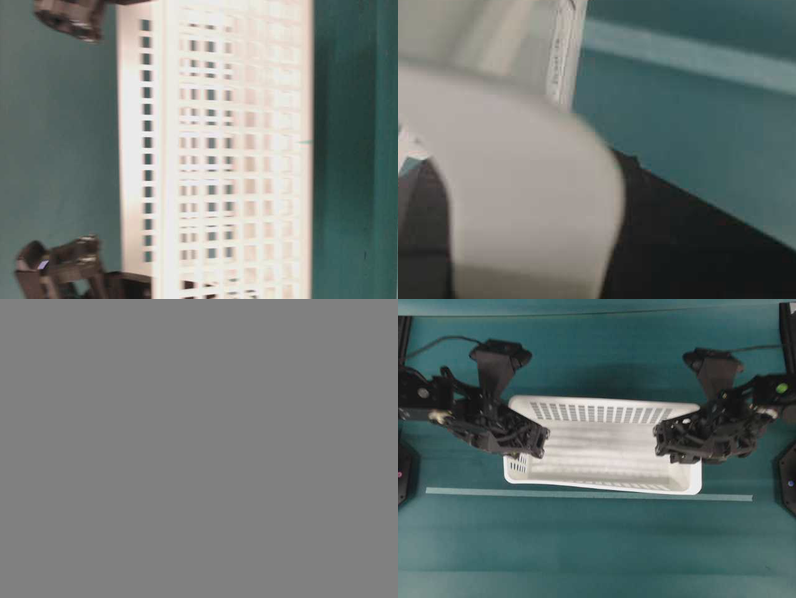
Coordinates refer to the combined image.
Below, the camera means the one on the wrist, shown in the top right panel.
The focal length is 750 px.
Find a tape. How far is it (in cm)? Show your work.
Position in the image: (735, 66)
Endpoints: (727, 81), (734, 49)
Size in the image = √((734 − 727)² + (81 − 49)²) = 33 px
Real size ≈ 1.3 cm
Distance from the camera = focal length × real size / size in the image = 750 × 1.3 / 33 = 29.5 cm
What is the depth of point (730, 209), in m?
0.323
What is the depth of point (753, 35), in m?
0.277
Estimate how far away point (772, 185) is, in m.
0.311
